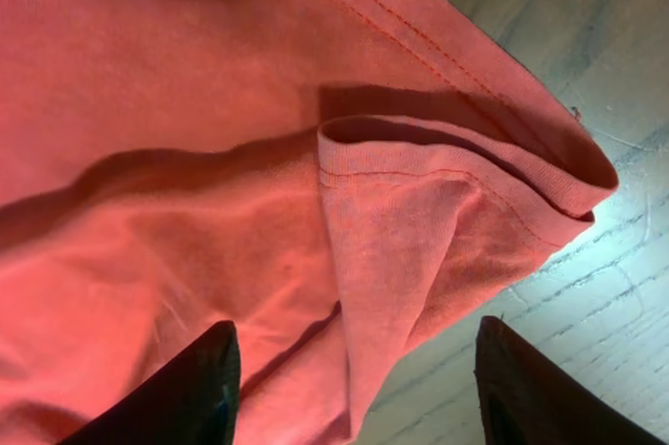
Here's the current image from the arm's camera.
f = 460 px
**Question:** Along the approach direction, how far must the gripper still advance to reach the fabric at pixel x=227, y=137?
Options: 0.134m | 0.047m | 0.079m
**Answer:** 0.079m

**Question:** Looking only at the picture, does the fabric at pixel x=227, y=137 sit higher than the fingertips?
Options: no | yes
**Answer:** yes

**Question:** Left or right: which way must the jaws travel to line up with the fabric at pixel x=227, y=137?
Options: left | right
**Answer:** left

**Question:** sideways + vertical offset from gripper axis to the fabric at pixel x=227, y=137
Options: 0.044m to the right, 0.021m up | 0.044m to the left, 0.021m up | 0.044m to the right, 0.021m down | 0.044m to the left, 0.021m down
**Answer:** 0.044m to the left, 0.021m up

